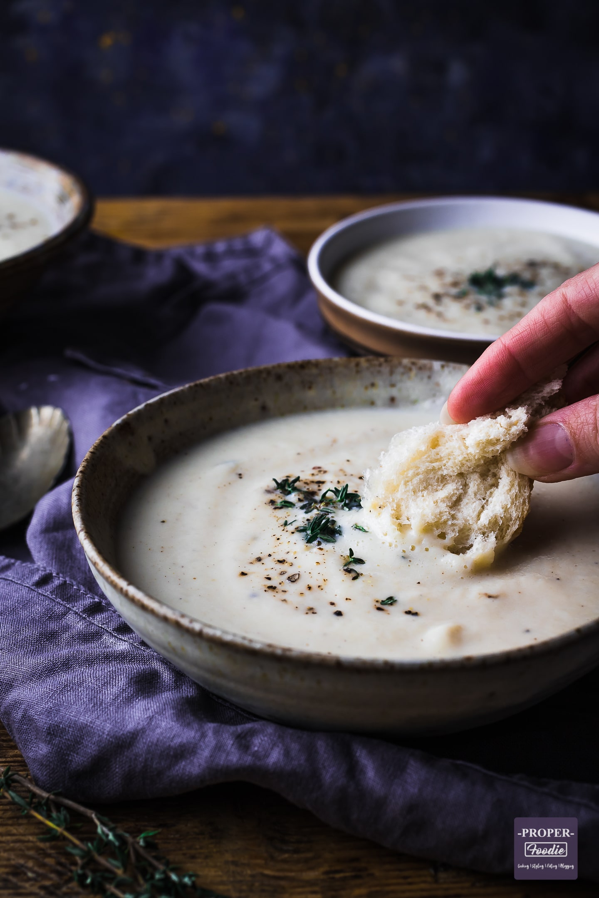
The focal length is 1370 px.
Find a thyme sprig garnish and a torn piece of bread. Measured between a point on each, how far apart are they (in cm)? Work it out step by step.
Thyme sprig garnish: pixel (324, 499), depth ≈ 40.2 cm
Torn piece of bread: pixel (457, 481), depth ≈ 39.4 cm
Difference across the image ≈ 3.8 cm
Depth difference = 40.2 - 39.4 = 0.8 cm
Straight-line distance = sqrt(difference across the image^2 + depth difference^2) = sqrt(3.8^2 + 0.8^2) = 3.9 cm
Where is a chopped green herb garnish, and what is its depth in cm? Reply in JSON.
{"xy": [496, 284], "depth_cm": 55.4}
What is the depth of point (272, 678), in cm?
32.5
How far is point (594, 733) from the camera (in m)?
0.360
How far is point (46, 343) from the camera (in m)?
0.562
